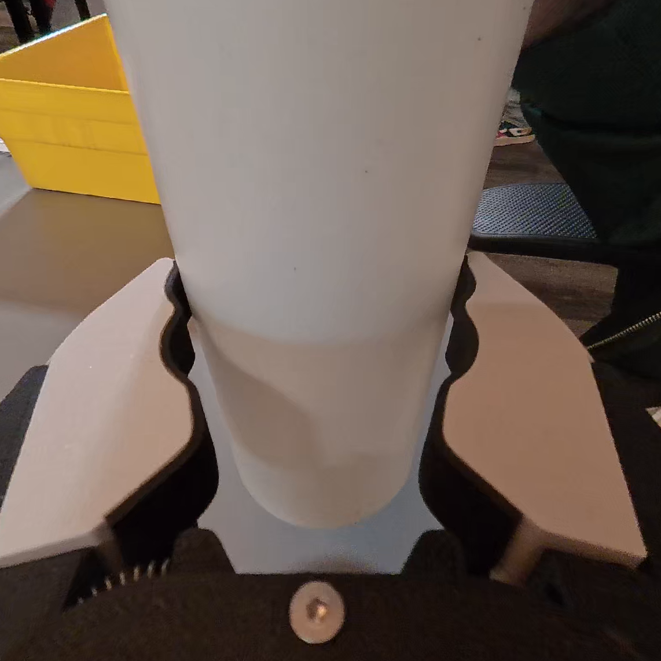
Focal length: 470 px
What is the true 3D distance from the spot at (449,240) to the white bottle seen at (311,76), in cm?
4.5 cm
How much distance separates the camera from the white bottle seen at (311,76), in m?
0.062 m
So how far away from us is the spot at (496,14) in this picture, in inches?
2.5 in
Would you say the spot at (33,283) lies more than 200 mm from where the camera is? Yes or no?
yes
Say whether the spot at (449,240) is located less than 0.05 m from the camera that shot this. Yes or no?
no
